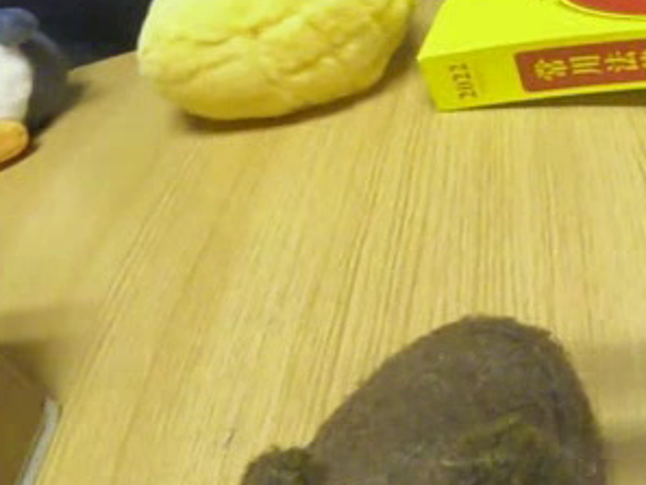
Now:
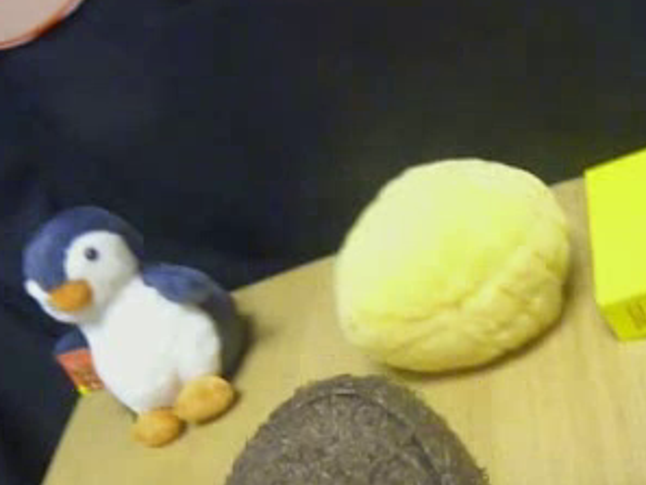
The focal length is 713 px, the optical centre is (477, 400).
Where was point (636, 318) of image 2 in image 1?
[461, 85]
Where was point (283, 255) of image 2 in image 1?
hidden
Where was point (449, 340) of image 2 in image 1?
[238, 71]
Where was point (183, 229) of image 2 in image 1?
[54, 16]
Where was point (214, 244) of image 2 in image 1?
[79, 34]
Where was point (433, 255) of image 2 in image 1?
out of view
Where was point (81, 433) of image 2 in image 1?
out of view
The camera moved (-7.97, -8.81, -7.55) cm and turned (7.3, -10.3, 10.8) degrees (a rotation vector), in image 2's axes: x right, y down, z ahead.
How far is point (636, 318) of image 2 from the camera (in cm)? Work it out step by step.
Match in image 1: (461, 85)
Lens distortion: too large to triangulate
Depth: about 45.4 cm
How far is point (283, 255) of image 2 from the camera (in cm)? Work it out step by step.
Match in image 1: hidden, so can't triangulate
Depth: about 81.7 cm
